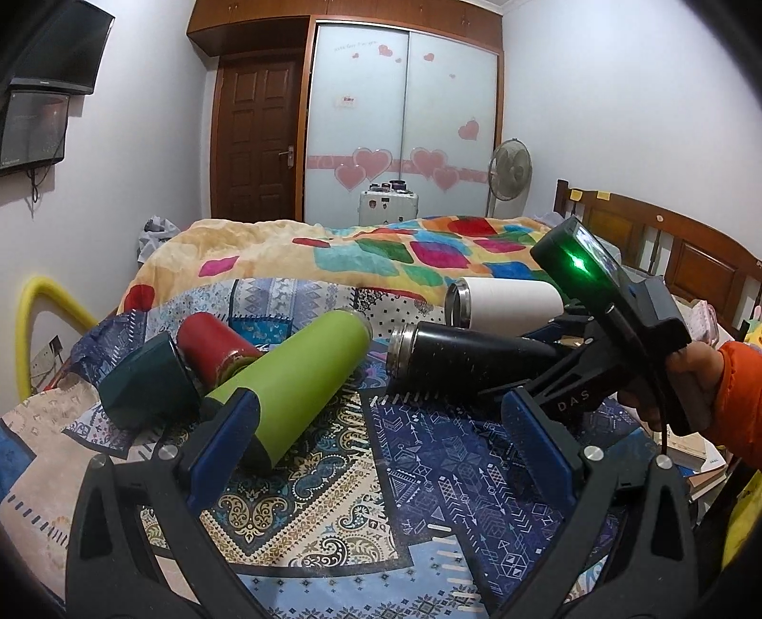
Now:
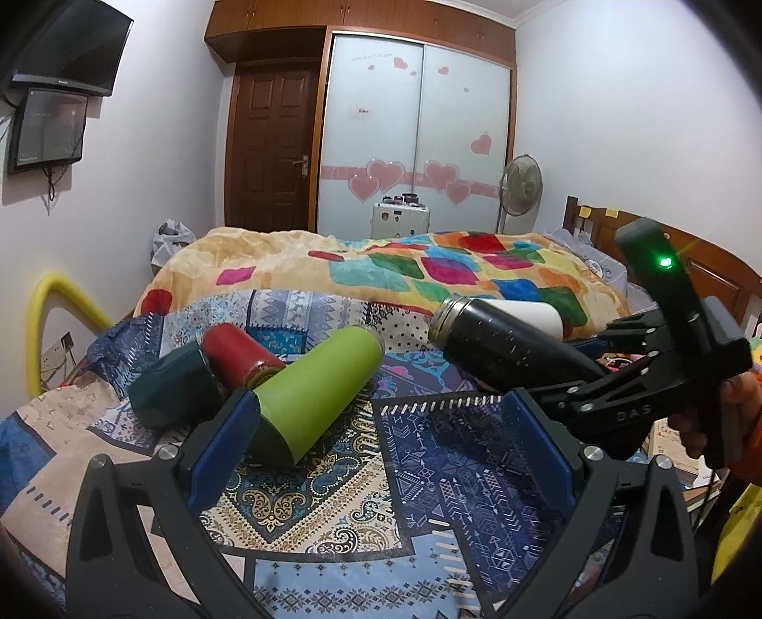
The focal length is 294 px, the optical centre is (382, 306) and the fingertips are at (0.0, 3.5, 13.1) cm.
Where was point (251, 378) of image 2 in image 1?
[225, 369]
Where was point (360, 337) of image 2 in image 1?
[345, 322]
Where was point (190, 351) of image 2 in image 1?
[160, 344]
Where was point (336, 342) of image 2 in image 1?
[318, 328]
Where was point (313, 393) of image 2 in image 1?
[290, 384]
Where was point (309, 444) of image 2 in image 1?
[290, 441]
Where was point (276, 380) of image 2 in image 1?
[250, 370]
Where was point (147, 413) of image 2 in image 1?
[119, 413]
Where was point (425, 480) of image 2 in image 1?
[421, 478]
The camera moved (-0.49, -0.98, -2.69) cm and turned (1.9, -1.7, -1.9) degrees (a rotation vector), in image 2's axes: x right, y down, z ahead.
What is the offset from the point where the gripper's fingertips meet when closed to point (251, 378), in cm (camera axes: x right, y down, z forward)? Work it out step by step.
Match in image 1: (225, 369)
Lens distortion: too large to triangulate
Estimated depth ≈ 23.0 cm
Right of the camera ≈ -11.3 cm
Down from the camera ≈ 6.2 cm
Offset = (right, down, depth) - fingertips = (-11.3, 6.2, 23.0) - (0.0, 3.5, 13.1) = (-11.3, 2.7, 9.9) cm
If I closed now, would that point be between the fingertips? no
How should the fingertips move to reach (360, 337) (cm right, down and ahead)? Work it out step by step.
Match in image 1: (345, 322)
Lens distortion: small
Corrected for the turn = (345, 322) rotated by (-1.9, 1.7, 1.9) degrees = (353, 331)
Shift in x = 353 - 360 = -7 px, too small to triangulate
Estimated depth ≈ 29.6 cm
Right of the camera = (x - centre x) × depth / focal length = (360 - 382) × 29.6 / 294 = -2.2 cm
Down from the camera = (y - centre y) × depth / focal length = (337 - 306) × 29.6 / 294 = 3.1 cm
Offset = (right, down, depth) - fingertips = (-2.2, 3.1, 29.6) - (0.0, 3.5, 13.1) = (-2.2, -0.4, 16.5) cm
If I closed now, would that point be between the fingertips? no
